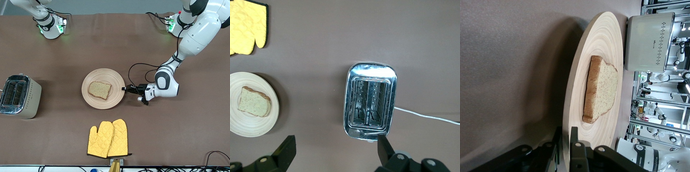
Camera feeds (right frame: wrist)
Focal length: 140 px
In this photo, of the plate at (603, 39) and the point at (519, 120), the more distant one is the plate at (603, 39).
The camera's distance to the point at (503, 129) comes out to 125 millimeters.
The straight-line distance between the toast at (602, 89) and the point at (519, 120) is 168 millimeters.
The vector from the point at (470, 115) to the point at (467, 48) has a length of 47 millimeters.
